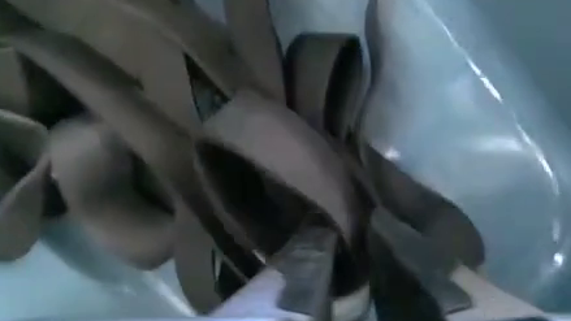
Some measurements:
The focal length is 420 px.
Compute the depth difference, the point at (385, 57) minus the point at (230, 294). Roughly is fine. about 2 centimetres
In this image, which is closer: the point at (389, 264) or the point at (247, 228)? the point at (389, 264)
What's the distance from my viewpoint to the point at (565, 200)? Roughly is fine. about 14 centimetres
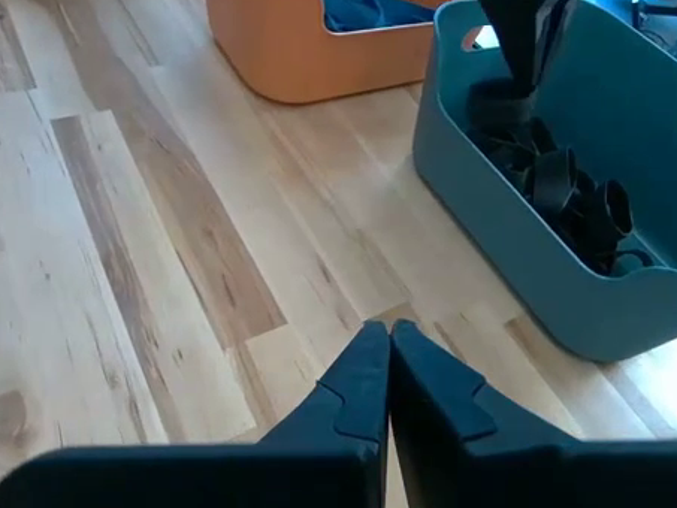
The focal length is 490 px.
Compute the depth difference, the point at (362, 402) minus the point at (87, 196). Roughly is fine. about -27 centimetres
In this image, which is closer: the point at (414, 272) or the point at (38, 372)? the point at (38, 372)
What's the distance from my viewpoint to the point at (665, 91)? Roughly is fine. about 37 centimetres
